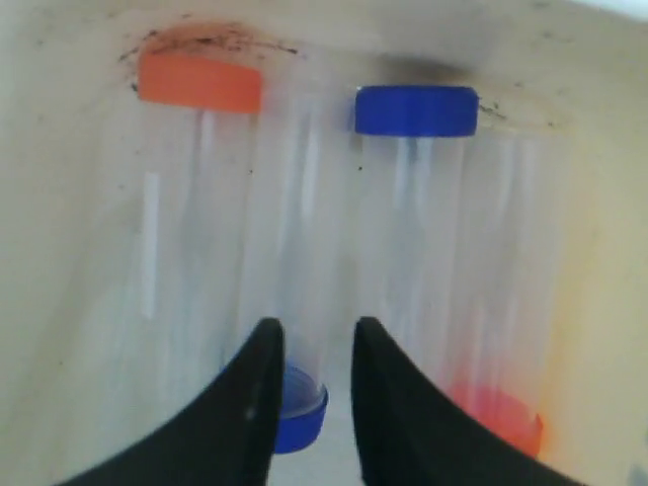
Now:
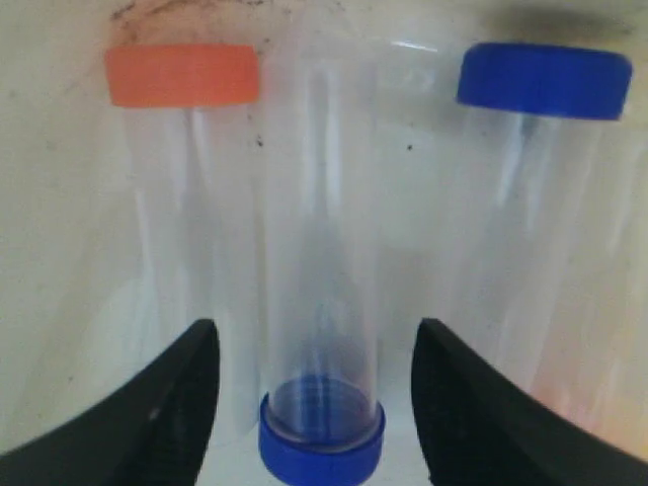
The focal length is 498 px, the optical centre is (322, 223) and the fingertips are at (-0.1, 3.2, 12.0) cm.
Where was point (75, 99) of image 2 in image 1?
[93, 116]
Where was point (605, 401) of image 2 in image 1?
[502, 381]
